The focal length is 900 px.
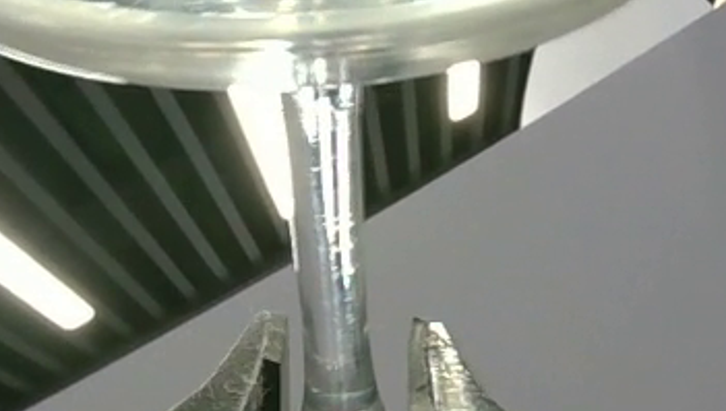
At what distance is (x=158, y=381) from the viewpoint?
885 mm

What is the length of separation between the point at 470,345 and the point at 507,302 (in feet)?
0.17

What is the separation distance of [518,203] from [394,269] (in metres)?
0.14

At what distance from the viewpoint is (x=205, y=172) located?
280.0 cm

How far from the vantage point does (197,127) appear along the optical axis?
2636 millimetres

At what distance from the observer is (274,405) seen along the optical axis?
0.12 metres

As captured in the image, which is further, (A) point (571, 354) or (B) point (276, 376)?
(A) point (571, 354)

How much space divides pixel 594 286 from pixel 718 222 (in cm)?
12.9

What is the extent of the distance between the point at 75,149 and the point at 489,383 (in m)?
1.86

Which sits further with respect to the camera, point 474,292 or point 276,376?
point 474,292

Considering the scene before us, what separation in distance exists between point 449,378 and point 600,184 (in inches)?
30.24

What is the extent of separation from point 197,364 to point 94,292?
2153 millimetres

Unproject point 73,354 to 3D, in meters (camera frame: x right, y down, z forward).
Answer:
(-1.008, 0.522, 3.154)

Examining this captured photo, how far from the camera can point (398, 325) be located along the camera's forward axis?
2.761ft

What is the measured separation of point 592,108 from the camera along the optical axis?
2.898 feet

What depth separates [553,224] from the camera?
2.775ft

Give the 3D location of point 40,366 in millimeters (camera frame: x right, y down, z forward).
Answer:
(-1101, 554, 3090)

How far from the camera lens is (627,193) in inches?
33.14

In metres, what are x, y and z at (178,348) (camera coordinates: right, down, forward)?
(-0.182, 0.142, 0.896)

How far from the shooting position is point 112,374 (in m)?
0.90
